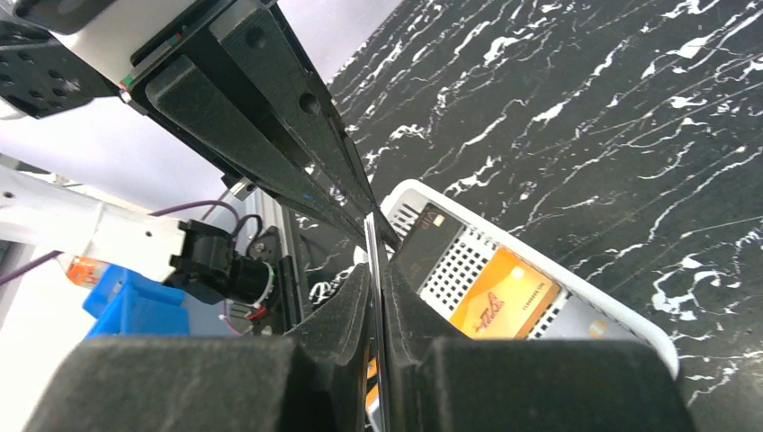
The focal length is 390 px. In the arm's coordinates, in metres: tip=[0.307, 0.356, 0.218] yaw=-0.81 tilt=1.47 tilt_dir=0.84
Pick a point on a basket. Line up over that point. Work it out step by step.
Basket: pixel (438, 290)
Going straight down, the gripper lands at: (556, 360)
Offset right in the image ≈ -0.089 m
Offset up in the image ≈ 0.078 m
Image right, in the arm's axes = (cos(yaw), sin(yaw)) = (cos(-0.81), sin(-0.81)) = (0.689, -0.724)
Image up, in the arm's axes = (-sin(yaw), cos(yaw)) = (0.724, 0.689)
Move = offset right * image right + offset up * image up = -0.089 * (0.689, -0.724) + 0.078 * (0.724, 0.689) = (-0.005, 0.118) m
New position = tip + move = (0.307, 0.356) + (-0.005, 0.118) = (0.302, 0.474) m
Length of the move = sqrt((-0.005)^2 + 0.118^2) = 0.118 m
Lined up before the move (within 0.02 m)? 0.118 >= 0.02, so no
